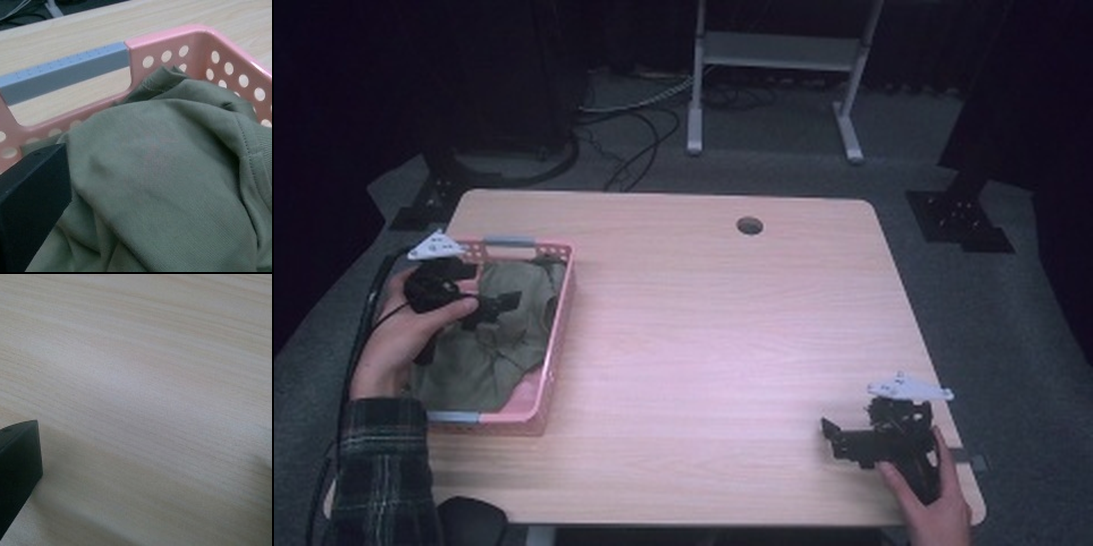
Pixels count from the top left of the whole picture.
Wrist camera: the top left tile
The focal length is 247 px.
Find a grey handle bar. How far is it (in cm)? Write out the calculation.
Pixel: (62, 70)
Edge pixels: (0, 92), (126, 50)
Apparent size = √((126 − 0)² + (92 − 50)²) = 133 px
True size ≈ 7.7 cm
Depth = focal length × true size ÷ apparent size = 247 × 7.7 ÷ 133 = 14.3 cm
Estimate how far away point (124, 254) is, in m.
0.114
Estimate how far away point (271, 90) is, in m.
0.152
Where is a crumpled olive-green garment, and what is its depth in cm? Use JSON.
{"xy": [174, 170], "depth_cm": 13.4}
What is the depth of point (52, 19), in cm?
32.9
